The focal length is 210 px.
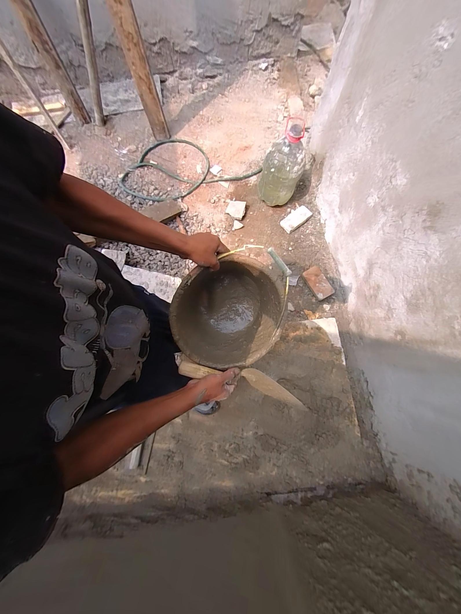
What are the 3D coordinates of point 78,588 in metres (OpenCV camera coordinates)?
(-0.519, 0.966, 0.721)

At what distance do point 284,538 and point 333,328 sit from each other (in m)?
0.938

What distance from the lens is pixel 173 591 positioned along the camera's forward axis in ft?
2.195

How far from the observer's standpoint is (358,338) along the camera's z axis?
110.1 centimetres

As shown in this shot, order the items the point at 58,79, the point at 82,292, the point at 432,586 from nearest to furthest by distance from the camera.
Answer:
the point at 82,292
the point at 432,586
the point at 58,79

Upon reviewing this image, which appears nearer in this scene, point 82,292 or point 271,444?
point 82,292

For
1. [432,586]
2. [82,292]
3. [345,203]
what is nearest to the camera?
[82,292]

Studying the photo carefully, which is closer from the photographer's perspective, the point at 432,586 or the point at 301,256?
the point at 432,586

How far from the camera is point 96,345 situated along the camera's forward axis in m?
0.278

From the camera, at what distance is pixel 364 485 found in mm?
1011

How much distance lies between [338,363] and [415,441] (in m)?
0.440

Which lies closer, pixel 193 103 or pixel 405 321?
pixel 405 321

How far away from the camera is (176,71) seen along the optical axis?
147.0 centimetres

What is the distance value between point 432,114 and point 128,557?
1783 mm

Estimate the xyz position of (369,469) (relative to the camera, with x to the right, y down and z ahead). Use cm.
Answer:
(68.7, 80.3, 103.8)

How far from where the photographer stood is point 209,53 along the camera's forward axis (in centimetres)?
140.6

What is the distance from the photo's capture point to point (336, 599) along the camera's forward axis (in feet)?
1.880

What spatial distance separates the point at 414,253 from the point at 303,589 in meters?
1.091

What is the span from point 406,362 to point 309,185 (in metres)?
1.176

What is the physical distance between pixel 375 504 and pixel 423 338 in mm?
725

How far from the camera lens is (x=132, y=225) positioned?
360 millimetres

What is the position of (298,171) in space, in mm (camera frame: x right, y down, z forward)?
(376, -743, 1155)

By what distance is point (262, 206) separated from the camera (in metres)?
1.434
